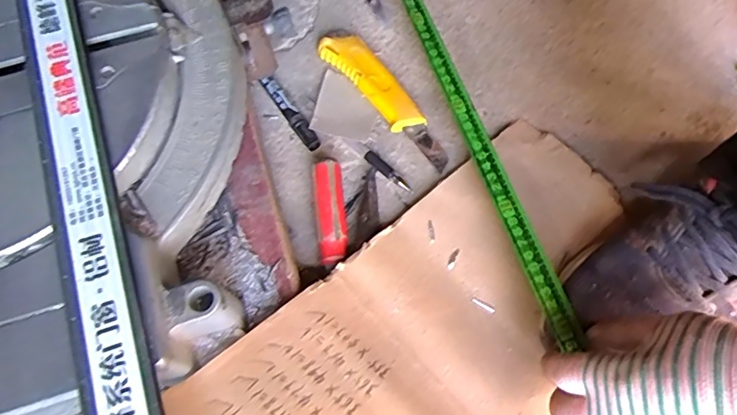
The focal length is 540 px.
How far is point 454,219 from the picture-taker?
451 mm

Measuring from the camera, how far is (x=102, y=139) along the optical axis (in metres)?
0.35

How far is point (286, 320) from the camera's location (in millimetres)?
375

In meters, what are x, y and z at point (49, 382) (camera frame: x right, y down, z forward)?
(-0.181, 0.099, 0.306)

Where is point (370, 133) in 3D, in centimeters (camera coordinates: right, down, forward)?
(0.2, -6.6, 48.2)

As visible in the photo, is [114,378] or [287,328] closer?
[114,378]

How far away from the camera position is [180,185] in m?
0.37

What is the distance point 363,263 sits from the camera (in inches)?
16.36

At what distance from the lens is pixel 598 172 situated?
468mm

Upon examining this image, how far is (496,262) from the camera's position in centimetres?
43.8

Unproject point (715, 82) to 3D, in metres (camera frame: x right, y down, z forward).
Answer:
(0.332, -0.120, 0.516)

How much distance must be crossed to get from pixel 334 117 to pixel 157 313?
0.24 meters

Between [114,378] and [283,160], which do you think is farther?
[283,160]

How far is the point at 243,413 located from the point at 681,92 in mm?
478

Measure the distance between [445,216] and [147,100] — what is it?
245 millimetres

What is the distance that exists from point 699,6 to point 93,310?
61.7 cm

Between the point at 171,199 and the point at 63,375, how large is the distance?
124 mm

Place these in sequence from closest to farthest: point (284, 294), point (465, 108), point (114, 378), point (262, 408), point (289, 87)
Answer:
1. point (114, 378)
2. point (262, 408)
3. point (284, 294)
4. point (465, 108)
5. point (289, 87)

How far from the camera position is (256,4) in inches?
16.05

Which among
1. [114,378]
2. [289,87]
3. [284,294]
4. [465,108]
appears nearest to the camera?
[114,378]

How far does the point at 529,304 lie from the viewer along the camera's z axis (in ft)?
1.40

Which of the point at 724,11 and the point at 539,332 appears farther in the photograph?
the point at 724,11

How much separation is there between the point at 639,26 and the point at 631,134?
13.0cm
